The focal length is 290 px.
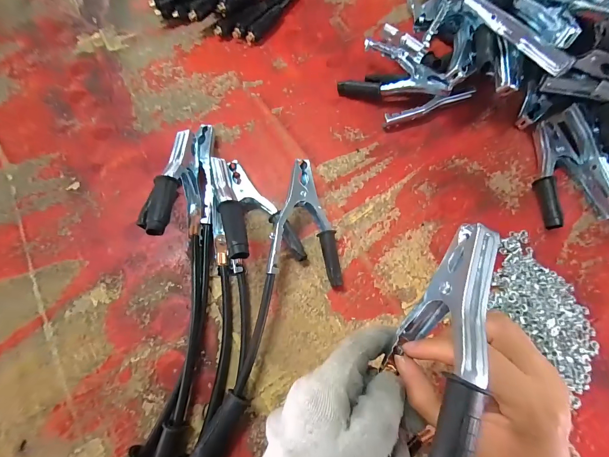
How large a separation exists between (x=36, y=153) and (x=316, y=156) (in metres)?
0.38

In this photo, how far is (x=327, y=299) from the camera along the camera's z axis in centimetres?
31.8

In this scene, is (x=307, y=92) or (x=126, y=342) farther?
(x=307, y=92)

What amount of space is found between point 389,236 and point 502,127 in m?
0.23

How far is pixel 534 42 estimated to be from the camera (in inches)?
12.86

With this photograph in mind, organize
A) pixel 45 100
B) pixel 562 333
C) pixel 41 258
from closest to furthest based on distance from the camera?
pixel 562 333 < pixel 41 258 < pixel 45 100

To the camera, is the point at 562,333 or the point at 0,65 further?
the point at 0,65

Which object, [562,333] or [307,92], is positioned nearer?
[562,333]

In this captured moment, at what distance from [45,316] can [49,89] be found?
0.34 m

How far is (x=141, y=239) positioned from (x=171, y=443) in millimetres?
213

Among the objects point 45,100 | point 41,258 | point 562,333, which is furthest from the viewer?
point 45,100

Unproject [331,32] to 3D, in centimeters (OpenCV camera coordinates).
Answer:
(4.3, -31.7, 47.2)

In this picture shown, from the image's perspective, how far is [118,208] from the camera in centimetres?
36.2

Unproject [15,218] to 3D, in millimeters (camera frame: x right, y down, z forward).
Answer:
(-357, -13, 360)

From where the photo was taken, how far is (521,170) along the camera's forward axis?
1.231 ft

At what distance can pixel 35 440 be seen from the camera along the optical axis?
27.9 cm

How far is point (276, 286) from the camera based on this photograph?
324 millimetres

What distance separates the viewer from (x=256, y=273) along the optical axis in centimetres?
33.0

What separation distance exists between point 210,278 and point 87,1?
1.866 feet

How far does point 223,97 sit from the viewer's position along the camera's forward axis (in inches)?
16.80

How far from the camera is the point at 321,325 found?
12.17 inches

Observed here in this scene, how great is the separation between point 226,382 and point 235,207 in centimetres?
17.3

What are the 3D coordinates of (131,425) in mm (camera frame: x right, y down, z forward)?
(-166, 189, 280)
